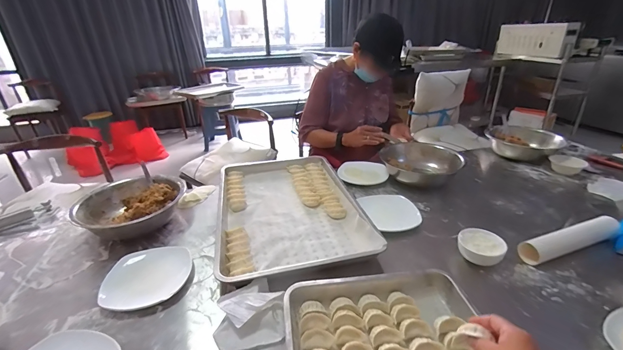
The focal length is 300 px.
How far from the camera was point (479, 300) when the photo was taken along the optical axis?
0.607 m

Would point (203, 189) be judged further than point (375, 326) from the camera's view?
Yes

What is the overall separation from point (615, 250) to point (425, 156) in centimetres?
53.6

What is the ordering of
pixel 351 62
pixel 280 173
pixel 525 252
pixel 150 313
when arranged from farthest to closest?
pixel 351 62
pixel 280 173
pixel 525 252
pixel 150 313

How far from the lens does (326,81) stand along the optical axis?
4.034ft

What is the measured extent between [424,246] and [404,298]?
21.6cm

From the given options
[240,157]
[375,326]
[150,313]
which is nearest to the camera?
[375,326]

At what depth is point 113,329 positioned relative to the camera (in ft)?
1.868

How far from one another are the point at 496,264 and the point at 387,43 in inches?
29.29

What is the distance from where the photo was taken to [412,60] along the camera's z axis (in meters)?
2.520

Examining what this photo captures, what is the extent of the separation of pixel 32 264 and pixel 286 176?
712mm

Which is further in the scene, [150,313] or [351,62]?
[351,62]

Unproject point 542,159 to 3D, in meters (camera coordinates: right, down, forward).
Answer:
(0.832, -0.056, 1.088)

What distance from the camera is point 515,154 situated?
114.1 centimetres

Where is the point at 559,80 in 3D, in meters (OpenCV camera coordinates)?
(1.846, -0.707, 2.252)

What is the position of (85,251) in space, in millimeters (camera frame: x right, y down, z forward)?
(-575, 196, 771)

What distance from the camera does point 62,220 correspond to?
35.41 inches

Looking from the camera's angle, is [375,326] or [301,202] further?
[301,202]

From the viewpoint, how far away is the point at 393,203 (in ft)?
2.769

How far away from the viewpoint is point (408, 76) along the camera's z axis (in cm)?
265.3

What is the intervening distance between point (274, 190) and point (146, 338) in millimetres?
558

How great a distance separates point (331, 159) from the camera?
1.276 meters

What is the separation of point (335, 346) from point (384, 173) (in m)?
0.652
